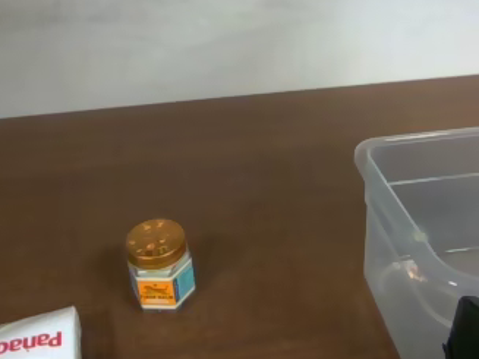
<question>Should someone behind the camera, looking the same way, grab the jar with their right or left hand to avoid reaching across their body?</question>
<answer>left</answer>
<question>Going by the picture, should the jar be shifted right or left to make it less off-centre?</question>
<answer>right</answer>
